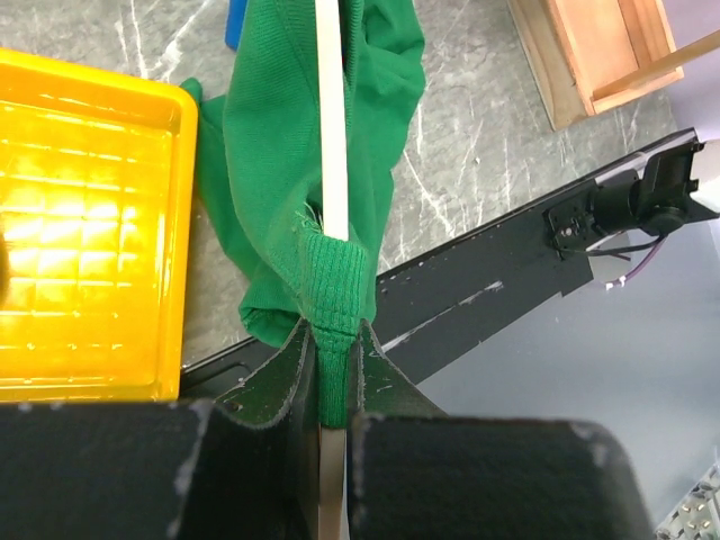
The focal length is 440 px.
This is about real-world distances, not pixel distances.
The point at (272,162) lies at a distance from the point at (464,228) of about 0.37 m.
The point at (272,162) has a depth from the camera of 0.18 m.
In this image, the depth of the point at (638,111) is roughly 0.67 m.
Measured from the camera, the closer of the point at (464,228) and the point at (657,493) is the point at (464,228).
